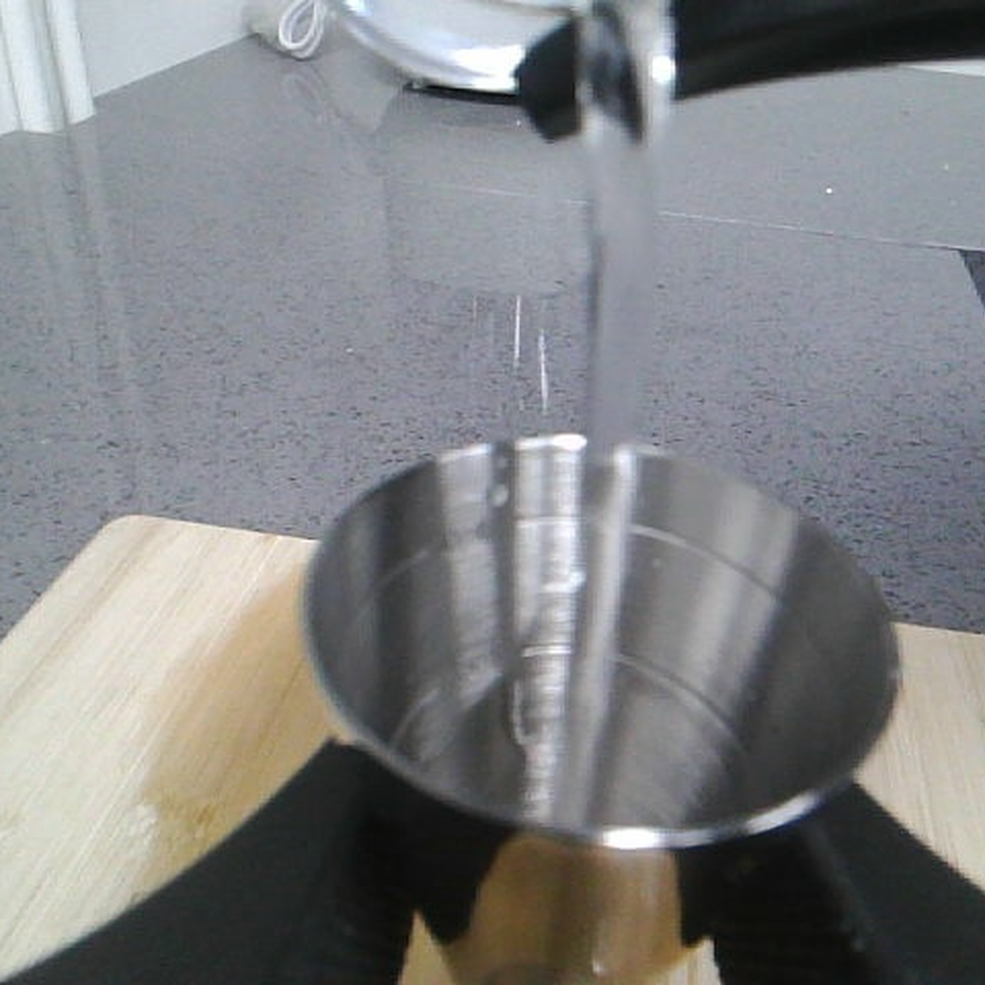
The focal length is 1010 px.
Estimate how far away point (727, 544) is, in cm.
10.5
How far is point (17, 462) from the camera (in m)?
0.369
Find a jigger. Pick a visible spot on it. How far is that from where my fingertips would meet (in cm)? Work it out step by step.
Where the fingertips would meet: pixel (568, 739), depth ≈ 11.6 cm
Jigger: pixel (604, 667), depth ≈ 11.4 cm
Ahead = object depth − fingertip depth = 11.4 − 11.6 = -0.2 cm
Right of the fingertips ≈ 0.4 cm
Down from the fingertips ≈ -0.9 cm
Straight-line distance = √(ahead² + right² + down²) = √((-0.2)² + 0.4² + (-0.9)²) = 1.0 cm
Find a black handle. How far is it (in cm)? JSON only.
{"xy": [731, 42], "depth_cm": 8.8}
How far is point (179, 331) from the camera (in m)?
0.466
